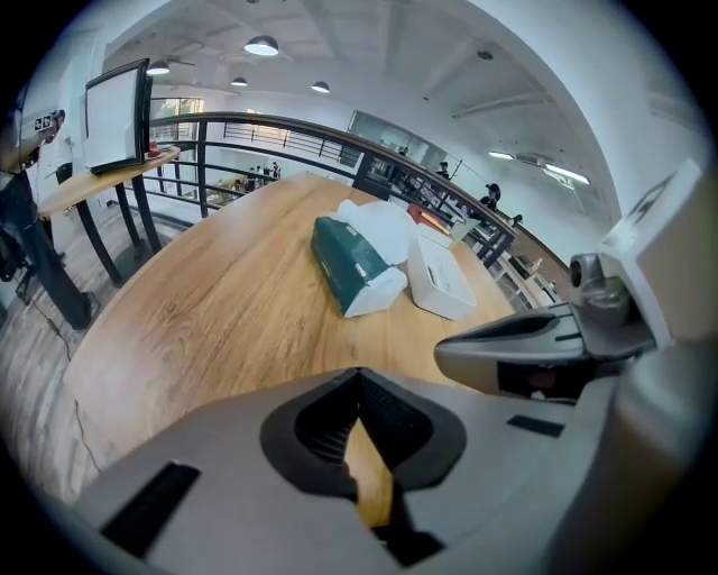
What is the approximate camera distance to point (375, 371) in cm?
9.8

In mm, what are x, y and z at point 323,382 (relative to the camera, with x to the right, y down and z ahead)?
(-19, 52, 85)

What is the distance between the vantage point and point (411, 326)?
0.922 feet

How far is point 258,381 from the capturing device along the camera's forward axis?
5.80 inches

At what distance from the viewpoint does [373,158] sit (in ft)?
2.91

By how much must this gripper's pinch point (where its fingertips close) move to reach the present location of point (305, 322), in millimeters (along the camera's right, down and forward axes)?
(-78, -7, 105)

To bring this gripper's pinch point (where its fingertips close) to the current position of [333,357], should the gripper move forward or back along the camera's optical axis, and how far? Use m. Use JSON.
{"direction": "forward", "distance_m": 0.087}

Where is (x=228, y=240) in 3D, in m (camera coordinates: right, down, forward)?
(-0.233, -0.083, 0.253)

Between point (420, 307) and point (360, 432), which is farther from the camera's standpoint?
point (420, 307)

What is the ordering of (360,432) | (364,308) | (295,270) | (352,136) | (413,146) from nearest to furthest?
(360,432)
(364,308)
(295,270)
(352,136)
(413,146)

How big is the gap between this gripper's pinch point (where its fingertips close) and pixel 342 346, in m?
0.11

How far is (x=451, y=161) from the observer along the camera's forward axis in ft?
14.35

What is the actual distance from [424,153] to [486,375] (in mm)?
6728

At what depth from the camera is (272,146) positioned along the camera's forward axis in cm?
421.1

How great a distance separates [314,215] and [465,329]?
46.3 centimetres

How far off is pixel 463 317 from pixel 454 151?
21.351 feet

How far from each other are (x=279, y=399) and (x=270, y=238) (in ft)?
1.00

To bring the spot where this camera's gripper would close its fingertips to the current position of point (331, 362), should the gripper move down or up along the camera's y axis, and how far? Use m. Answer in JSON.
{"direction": "down", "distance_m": 0.037}

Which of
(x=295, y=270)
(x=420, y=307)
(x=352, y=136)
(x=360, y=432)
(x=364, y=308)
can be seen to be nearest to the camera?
(x=360, y=432)

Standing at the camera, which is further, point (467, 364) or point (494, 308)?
point (494, 308)

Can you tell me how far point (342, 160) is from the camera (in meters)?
4.57

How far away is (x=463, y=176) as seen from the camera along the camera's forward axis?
4.40 m

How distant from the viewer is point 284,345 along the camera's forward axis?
184 millimetres

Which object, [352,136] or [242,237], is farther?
[352,136]

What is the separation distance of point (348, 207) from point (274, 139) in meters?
6.78

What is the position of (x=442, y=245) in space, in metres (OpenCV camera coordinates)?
(0.344, -0.174, 0.647)

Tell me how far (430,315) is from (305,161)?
1.16 meters
